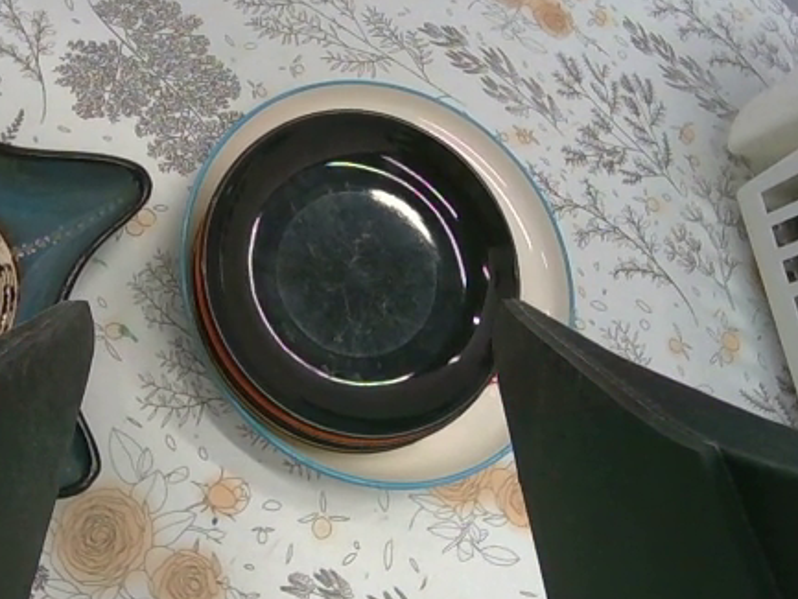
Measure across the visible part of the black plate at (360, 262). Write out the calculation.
Real span ≈ 14.6 cm
Opposite edges: (311, 423), (402, 123)
Span in the image = √((402 - 311)² + (423 - 123)²) = 313 px
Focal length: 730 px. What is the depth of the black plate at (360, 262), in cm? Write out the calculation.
Distance from the camera = focal length · real span / span in the image = 730 · 14.6 / 313 = 34.1 cm
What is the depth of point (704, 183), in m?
0.473
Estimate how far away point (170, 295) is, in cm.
35.0
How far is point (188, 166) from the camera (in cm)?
37.5
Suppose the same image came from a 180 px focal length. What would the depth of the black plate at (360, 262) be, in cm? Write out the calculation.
Distance from the camera = focal length · real span / span in the image = 180 · 14.6 / 313 = 8.4 cm
